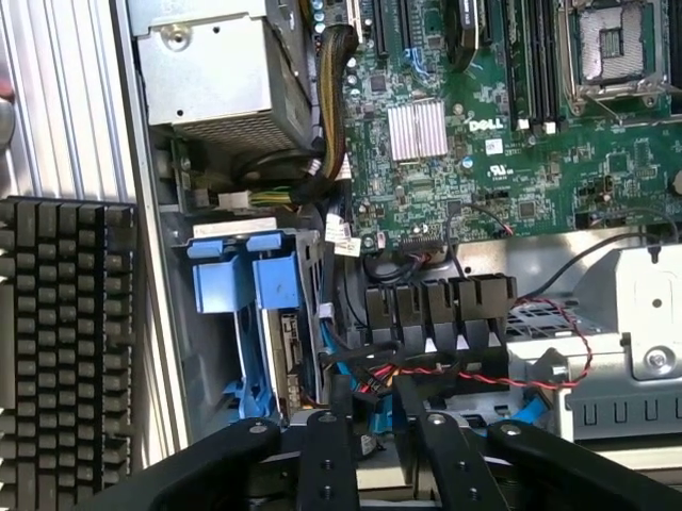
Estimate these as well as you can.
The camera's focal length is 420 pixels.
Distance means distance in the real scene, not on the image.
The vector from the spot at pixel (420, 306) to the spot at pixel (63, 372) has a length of 32 cm.
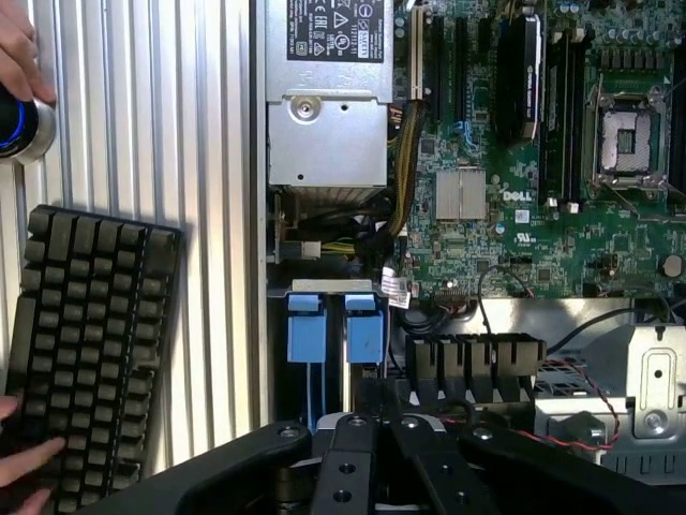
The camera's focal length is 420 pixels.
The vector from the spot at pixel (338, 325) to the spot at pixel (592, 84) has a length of 32 cm.
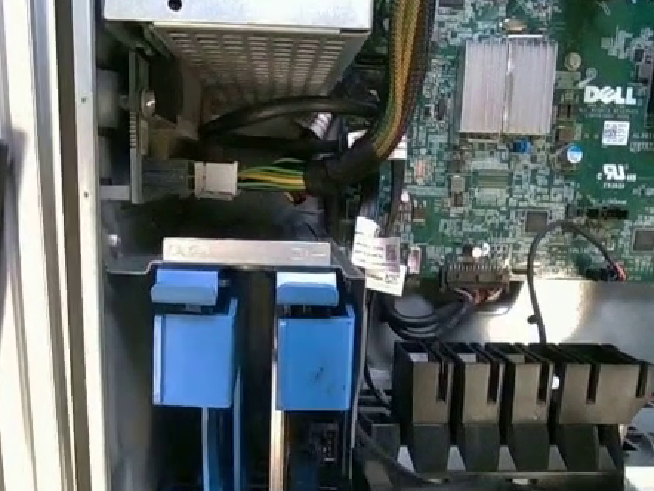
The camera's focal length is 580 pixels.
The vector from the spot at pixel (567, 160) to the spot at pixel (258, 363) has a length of 20 cm.
